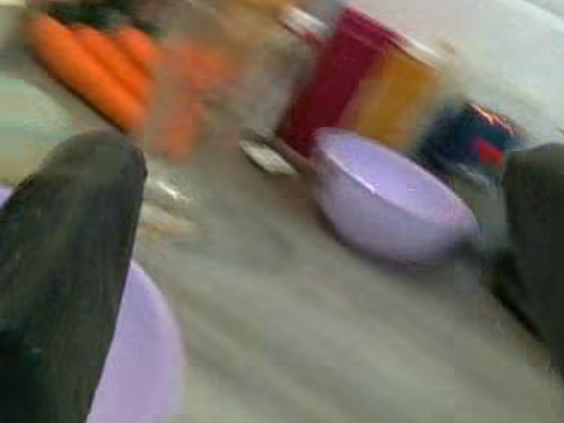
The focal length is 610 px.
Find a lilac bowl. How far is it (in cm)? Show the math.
Location: (391, 210)
Edges: (318, 171), (459, 242)
Span in the image = √((459 - 318)² + (242 - 171)²) = 158 px
True span ≈ 12.0 cm
Distance from the camera = focal length · true span / span in the image = 610 · 12.0 / 158 = 46.3 cm
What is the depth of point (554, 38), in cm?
60.1
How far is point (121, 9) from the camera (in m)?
0.632
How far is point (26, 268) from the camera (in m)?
0.061
